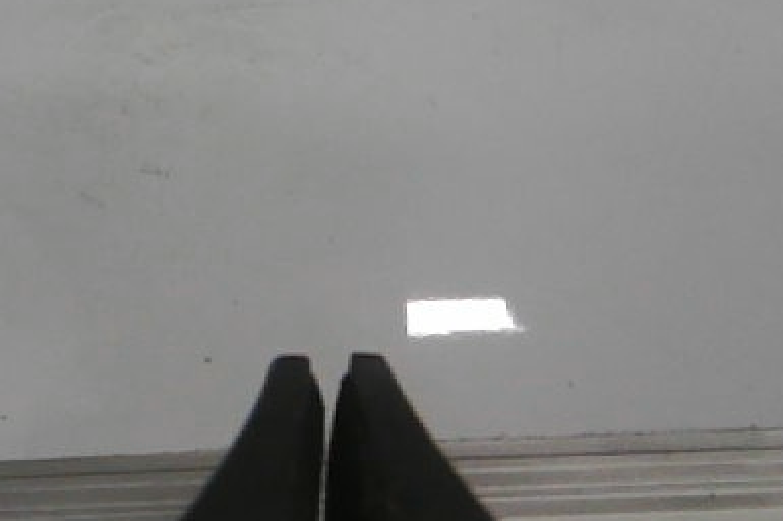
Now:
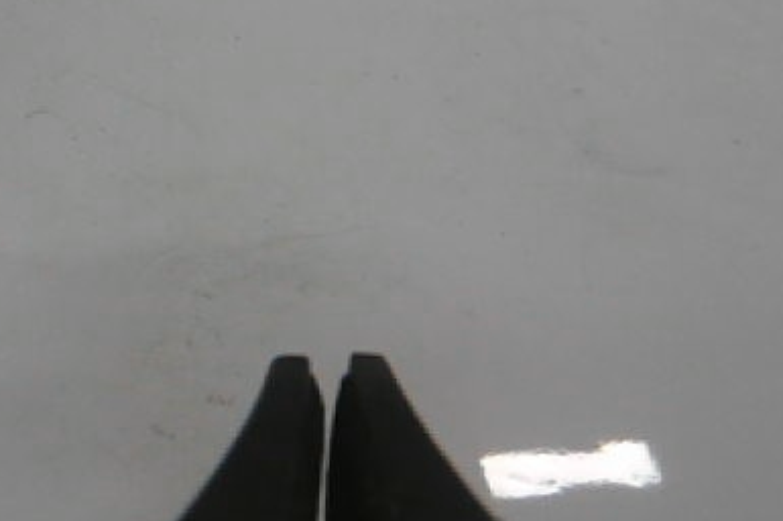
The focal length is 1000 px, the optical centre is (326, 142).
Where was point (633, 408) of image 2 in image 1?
[593, 206]
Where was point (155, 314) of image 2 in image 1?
[89, 76]
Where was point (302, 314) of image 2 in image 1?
[250, 87]
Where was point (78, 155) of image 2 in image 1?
out of view
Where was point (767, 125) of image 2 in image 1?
out of view
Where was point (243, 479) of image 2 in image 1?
on the gripper
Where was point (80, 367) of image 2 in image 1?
[3, 126]
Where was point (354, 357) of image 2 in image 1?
on the gripper
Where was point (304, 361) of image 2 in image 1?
on the gripper
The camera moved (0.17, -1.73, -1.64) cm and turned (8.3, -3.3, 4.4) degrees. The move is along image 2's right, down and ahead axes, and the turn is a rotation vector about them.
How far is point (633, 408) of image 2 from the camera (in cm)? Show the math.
In image 1: (593, 206)
Lens distortion: small
Without the rotation = (593, 206) rotated by (-8.3, 3.3, -4.4) degrees = (671, 332)
Shift in y = 332 - 408 = -76 px
Pixels from centre = 332 - 142 = 190 px
Depth = (focal length * move down - pixels from centre * move ahead) / shift = (1000 * (-1.73) - 190 * (-1.64)) / (-76) = (-1730 - (-311.6)) / (-76) = -1418.4 / (-76) = 18.7 cm
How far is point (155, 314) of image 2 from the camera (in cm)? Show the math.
In image 1: (89, 76)
Lens distortion: small
Without the rotation = (89, 76) rotated by (-8.3, 3.3, -4.4) degrees = (150, 237)
Shift in y = 237 - 314 = -77 px
Pixels from centre = 237 - 142 = 95 px
Depth = (focal length * move down - pixels from centre * move ahead) / shift = (1000 * (-1.73) - 95 * (-1.64)) / (-77) = (-1730 - (-155.8)) / (-77) = -1574.2 / (-77) = 20.4 cm
